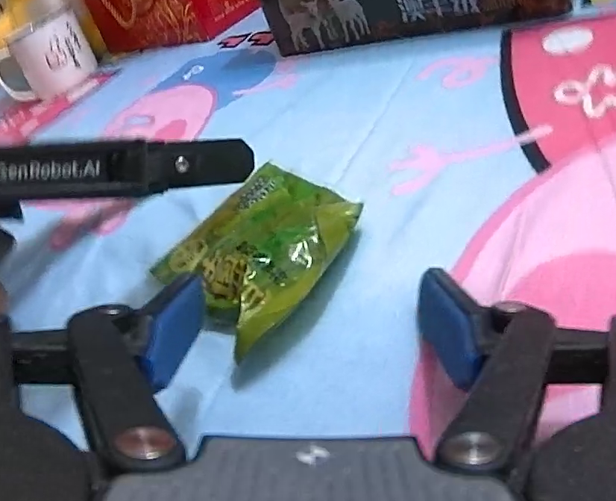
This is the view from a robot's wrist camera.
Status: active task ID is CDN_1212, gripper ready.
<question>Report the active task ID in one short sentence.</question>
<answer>The active task ID is CDN_1212.</answer>
<question>The white mug @ (50, 50) is how far from the camera? (in meters)</question>
<answer>approx. 0.528 m</answer>
<question>Are the camera and the cartoon-print sheet @ (374, 136) less than 0.2 m apart? (Y/N)</question>
<answer>N</answer>
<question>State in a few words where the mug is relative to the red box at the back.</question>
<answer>To the left of it</answer>
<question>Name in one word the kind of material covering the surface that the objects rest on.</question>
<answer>Fabric</answer>
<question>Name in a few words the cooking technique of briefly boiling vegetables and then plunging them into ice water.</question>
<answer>Blanching and shocking</answer>
<question>Seen from the camera, which is farther off, the spot at pixel (559, 119) or the spot at pixel (50, 252)?</question>
<answer>the spot at pixel (50, 252)</answer>
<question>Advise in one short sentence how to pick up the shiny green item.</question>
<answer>Pinch it gently across its middle so the wrapper doesn't tear and the contents aren't crushed.</answer>
